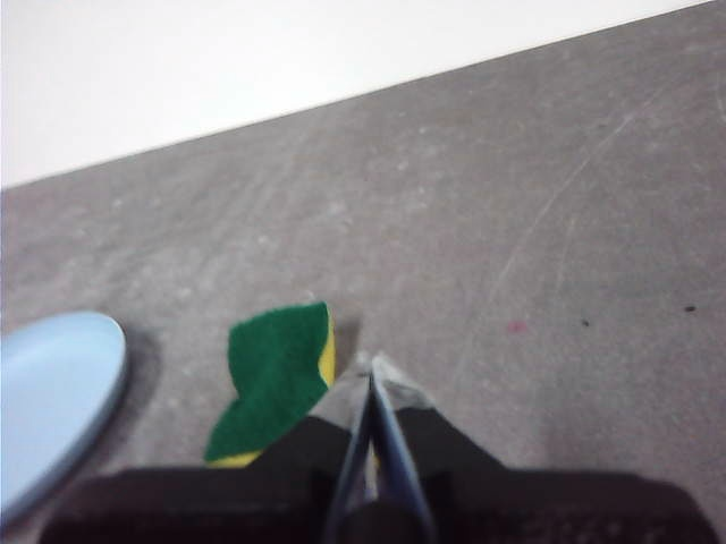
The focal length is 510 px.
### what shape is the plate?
Round, partly out of frame

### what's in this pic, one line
A gripper's view of a green and yellow sponge and a light blue plate on a grey-brown surface.

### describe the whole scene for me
A wrist or gripper camera looks out over a worn grey-brown surface with a few scratches and small marks. A green and yellow sponge sits just beyond the dark gripper, with part of a light blue plate at the left edge. The background past the surface is plain white.

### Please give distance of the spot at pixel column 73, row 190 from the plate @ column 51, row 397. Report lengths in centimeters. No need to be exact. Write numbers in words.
fifty-four centimetres

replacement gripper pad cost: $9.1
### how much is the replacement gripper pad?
$9.1

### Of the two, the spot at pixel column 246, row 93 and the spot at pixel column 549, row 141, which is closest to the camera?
the spot at pixel column 549, row 141

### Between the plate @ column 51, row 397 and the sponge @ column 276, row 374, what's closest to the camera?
the sponge

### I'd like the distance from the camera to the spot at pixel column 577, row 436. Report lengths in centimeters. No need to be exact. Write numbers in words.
twenty-four centimetres

